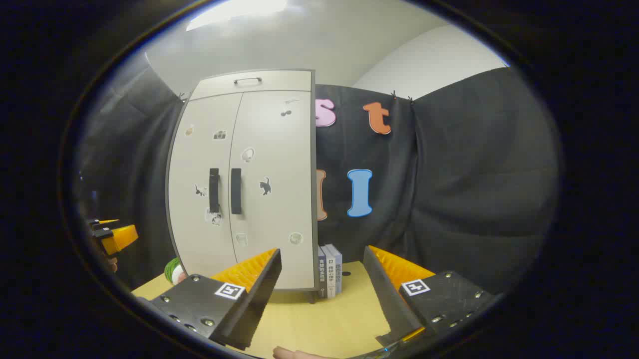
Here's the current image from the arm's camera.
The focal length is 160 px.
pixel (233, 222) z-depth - 0.450 m
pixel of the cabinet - (269, 199)
